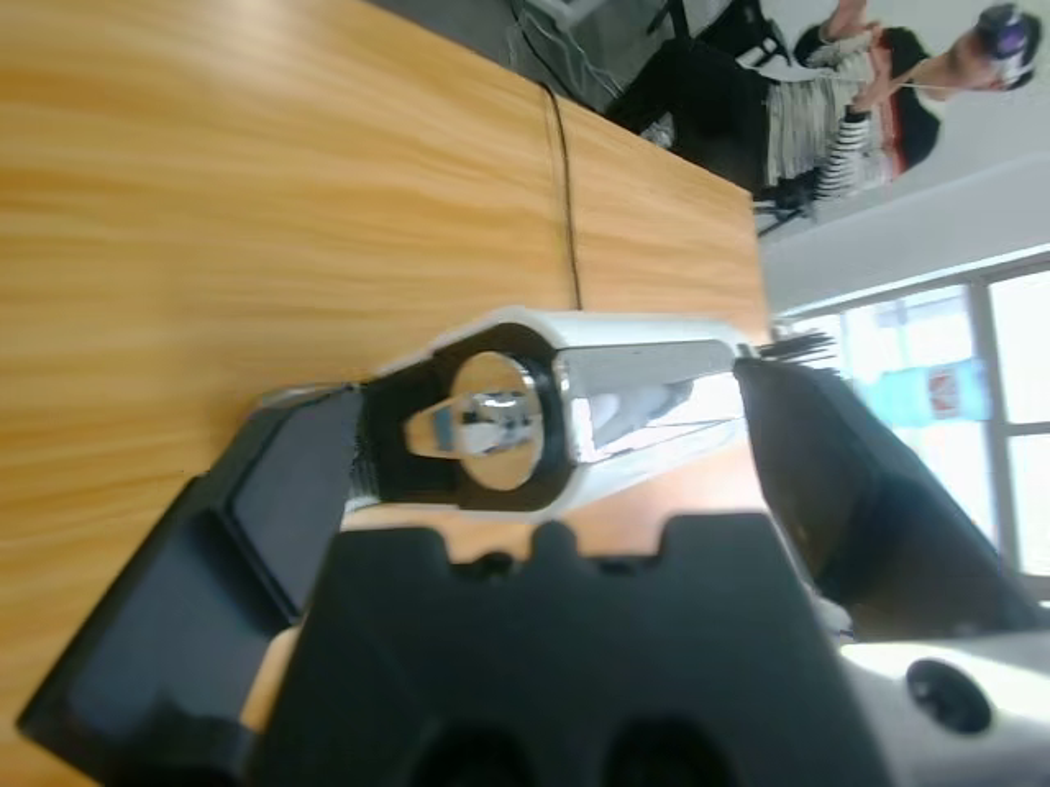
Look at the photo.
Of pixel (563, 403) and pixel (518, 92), pixel (563, 403) is higher.
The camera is 341 millimetres above the tabletop.
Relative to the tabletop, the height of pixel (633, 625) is 312 millimetres.
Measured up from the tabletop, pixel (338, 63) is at 0 millimetres.
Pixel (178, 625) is 255 millimetres above the tabletop.
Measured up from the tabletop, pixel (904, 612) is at 326 millimetres.
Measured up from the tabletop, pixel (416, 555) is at 289 millimetres.
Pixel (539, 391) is 198 millimetres above the tabletop.
